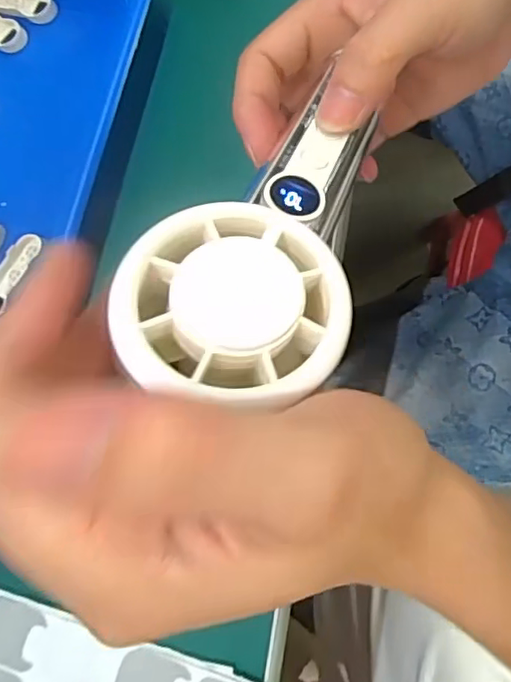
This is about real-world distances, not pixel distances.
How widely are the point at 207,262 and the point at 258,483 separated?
5.8cm

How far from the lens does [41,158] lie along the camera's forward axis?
0.359m

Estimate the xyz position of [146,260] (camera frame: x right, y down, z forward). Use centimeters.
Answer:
(-2.5, -2.2, 14.8)

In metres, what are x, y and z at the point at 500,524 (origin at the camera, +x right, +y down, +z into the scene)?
(0.072, 0.051, 0.168)

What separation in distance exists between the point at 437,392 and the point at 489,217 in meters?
0.210

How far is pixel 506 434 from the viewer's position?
450 millimetres

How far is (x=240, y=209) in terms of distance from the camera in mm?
157

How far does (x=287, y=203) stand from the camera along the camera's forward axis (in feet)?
0.562

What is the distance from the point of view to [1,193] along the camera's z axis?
36.0 centimetres

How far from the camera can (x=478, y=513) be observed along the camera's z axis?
0.164 m

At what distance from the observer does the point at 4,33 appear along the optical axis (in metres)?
0.360

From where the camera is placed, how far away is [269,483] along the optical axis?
11.4cm

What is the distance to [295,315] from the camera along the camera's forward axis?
0.145 meters

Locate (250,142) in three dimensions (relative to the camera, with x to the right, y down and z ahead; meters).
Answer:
(-0.001, -0.070, 0.193)

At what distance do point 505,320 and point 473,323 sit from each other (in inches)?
1.14

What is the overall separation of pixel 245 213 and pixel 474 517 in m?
0.105
